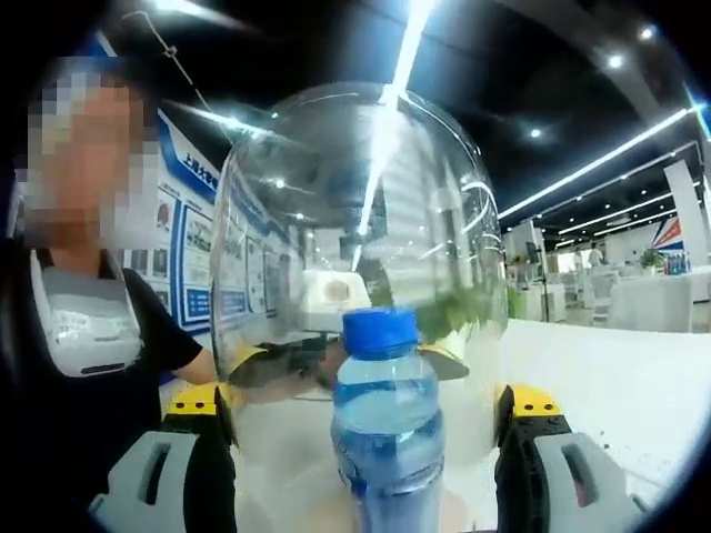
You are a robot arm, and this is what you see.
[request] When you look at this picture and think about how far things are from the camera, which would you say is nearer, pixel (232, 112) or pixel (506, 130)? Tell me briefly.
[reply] pixel (232, 112)
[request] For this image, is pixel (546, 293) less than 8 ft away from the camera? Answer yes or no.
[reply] no
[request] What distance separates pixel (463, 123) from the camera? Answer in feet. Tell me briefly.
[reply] It's 7.2 ft away.
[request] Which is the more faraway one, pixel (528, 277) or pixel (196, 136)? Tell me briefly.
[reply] Pixel (528, 277) is further away.
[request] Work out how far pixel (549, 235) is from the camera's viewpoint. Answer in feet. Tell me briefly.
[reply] It's about 13.9 ft away.
